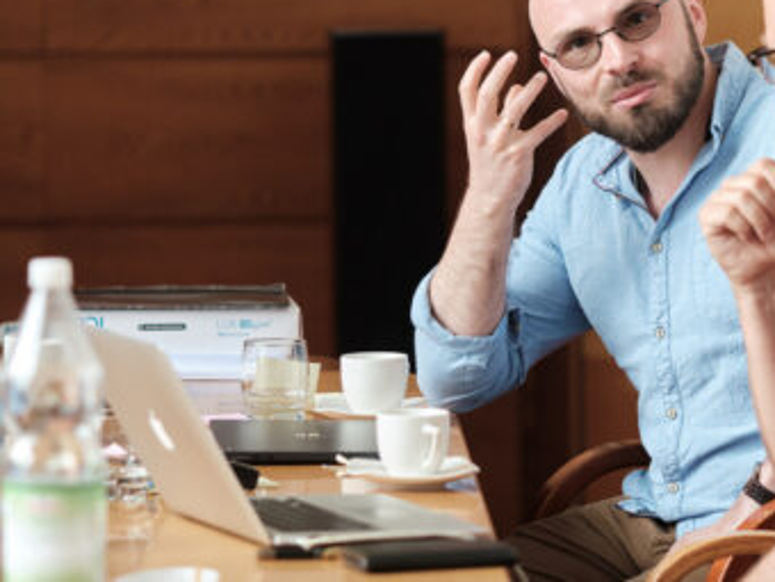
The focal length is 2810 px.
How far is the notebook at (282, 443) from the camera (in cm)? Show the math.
Opposite edges: (215, 439), (376, 441)
Real span ≈ 17.8 cm
Span in pixels = √((376 − 215)² + (441 − 439)²) = 161 px
Depth = focal length × real span ÷ span in pixels = 2810 × 17.8 ÷ 161 = 310.7 cm
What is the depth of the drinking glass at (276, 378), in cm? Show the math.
Opposite edges: (276, 338), (276, 418)
Real span ≈ 9.4 cm
Span in pixels = 418 − 338 = 80 px
Depth = focal length × real span ÷ span in pixels = 2810 × 9.4 ÷ 80 = 330.2 cm
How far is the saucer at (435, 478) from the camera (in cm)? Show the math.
Opposite edges: (342, 475), (479, 471)
Real span ≈ 14.4 cm
Span in pixels = √((479 − 342)² + (475 − 471)²) = 137 px
Depth = focal length × real span ÷ span in pixels = 2810 × 14.4 ÷ 137 = 295.4 cm
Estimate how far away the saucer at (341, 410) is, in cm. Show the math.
Opposite edges: (314, 405), (425, 405)
Real span ≈ 13.6 cm
Span in pixels = 425 − 314 = 111 px
Depth = focal length × real span ÷ span in pixels = 2810 × 13.6 ÷ 111 = 344.3 cm
